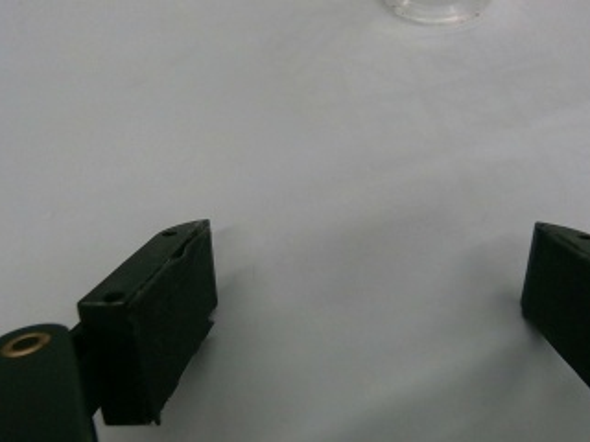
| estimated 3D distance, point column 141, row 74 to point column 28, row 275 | 8 centimeters. |
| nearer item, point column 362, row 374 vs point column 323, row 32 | Point column 362, row 374. |
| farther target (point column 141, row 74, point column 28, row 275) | Point column 141, row 74. |
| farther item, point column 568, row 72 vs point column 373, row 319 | Point column 568, row 72. |
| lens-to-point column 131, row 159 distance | 14 centimeters. |
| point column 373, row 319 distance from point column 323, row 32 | 12 centimeters. |
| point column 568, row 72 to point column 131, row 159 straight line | 16 centimeters. |
